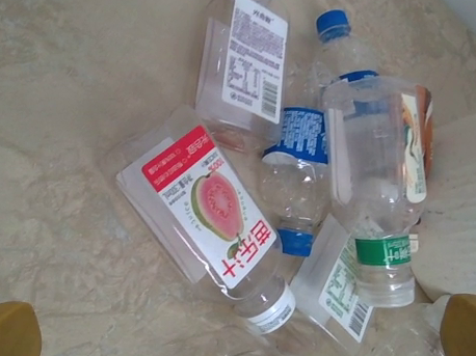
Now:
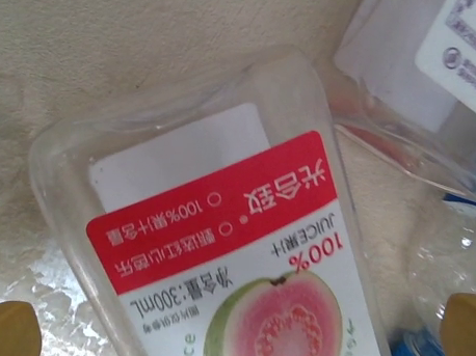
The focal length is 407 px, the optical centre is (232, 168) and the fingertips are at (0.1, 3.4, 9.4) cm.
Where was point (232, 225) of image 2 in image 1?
[186, 159]
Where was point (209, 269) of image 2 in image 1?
[184, 176]
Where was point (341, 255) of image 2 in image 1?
[224, 165]
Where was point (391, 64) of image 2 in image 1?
[215, 103]
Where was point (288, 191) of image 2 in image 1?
[199, 145]
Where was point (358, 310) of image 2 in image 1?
[238, 184]
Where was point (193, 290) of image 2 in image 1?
[181, 184]
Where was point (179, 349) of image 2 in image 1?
[183, 208]
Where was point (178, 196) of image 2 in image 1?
[167, 152]
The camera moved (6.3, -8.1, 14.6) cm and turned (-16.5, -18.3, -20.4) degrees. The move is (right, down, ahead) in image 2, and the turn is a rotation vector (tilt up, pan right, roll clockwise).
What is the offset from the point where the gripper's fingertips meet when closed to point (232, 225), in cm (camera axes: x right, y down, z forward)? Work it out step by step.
Same point in image 1: (186, 159)
Lens distortion: small
With the camera's turn undone = (186, 159) rotated by (16.5, 18.3, 20.4) degrees = (345, 45)
Disparity in y = 45 - 225 = -180 px
Pixels from centre = 45 - 168 = -123 px
Depth = (focal length * move down - pixels from centre * move ahead) / disparity = (407 * (-8.1) - (-123) * 14.6) / (-180) = (-3296.7 - (-1795.8)) / (-180) = -1500.9 / (-180) = 8.3 cm
Right of the camera = (x - centre x) * depth / focal length = (232 - 232) * 8.3 / 407 = 0.0 cm
Down from the camera = (y - centre y) * depth / focal length = (225 - 168) * 8.3 / 407 = 1.2 cm
Offset = (right, down, depth) - fingertips = (0.0, 1.2, 8.3) - (0.1, 3.4, 9.4) = (-0.1, -2.2, -1.1) cm
Would the fingertips close on that exact spot? no
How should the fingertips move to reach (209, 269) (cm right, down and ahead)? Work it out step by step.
Same point in image 1: (184, 176)
Lens distortion: small
With the camera's turn undone = (184, 176) rotated by (16.5, 18.3, 20.4) degrees = (336, 62)
Disparity in y = 62 - 269 = -207 px
Pixels from centre = 62 - 168 = -106 px
Depth = (focal length * move down - pixels from centre * move ahead) / disparity = (407 * (-8.1) - (-106) * 14.6) / (-207) = (-3296.7 - (-1547.6)) / (-207) = -1749.1 / (-207) = 8.4 cm
Right of the camera = (x - centre x) * depth / focal length = (209 - 232) * 8.4 / 407 = -0.5 cm
Down from the camera = (y - centre y) * depth / focal length = (269 - 168) * 8.4 / 407 = 2.1 cm
Offset = (right, down, depth) - fingertips = (-0.5, 2.1, 8.4) - (0.1, 3.4, 9.4) = (-0.6, -1.3, -1.0) cm
Would the fingertips close on that exact spot? maybe
